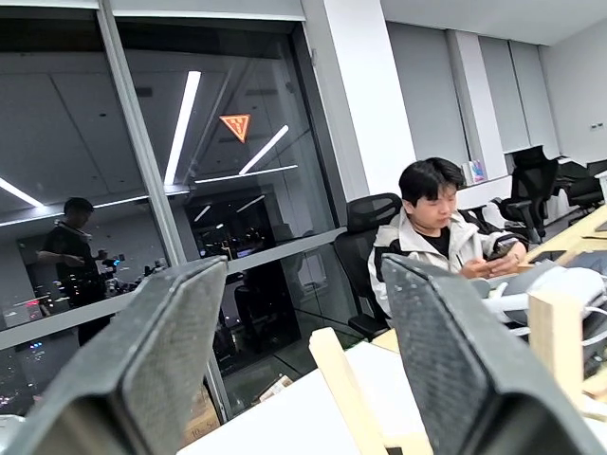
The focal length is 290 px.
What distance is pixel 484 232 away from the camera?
115.3 centimetres

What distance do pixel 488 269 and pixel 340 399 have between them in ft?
2.694

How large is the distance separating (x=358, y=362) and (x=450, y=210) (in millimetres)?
677

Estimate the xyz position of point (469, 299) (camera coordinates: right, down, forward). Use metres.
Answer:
(0.039, 0.013, 0.067)

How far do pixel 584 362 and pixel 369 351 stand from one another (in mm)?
370

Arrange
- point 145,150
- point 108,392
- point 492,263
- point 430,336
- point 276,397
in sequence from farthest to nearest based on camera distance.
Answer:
point 145,150 > point 492,263 > point 276,397 > point 430,336 > point 108,392

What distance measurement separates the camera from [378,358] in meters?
0.628

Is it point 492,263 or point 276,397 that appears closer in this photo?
point 276,397

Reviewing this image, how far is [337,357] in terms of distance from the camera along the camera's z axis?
0.241 metres

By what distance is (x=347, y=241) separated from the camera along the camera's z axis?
1418 mm

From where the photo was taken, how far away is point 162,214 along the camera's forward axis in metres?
1.409

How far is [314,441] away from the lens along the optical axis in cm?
44.7

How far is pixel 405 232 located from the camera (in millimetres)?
1106

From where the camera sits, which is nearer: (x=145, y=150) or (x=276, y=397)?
(x=276, y=397)

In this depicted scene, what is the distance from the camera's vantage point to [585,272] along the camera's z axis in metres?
0.536

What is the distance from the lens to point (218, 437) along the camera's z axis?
1.675 ft

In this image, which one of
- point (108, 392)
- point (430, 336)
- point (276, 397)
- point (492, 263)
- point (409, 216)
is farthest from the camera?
point (409, 216)

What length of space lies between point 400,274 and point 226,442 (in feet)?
1.800

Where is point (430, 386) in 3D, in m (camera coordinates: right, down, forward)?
(0.031, 0.035, 0.071)

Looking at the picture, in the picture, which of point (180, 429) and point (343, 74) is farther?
point (343, 74)

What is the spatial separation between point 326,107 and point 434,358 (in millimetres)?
1915

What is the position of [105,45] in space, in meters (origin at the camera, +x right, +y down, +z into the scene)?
(-0.903, -0.911, 1.311)

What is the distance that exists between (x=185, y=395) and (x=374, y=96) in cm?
191.8
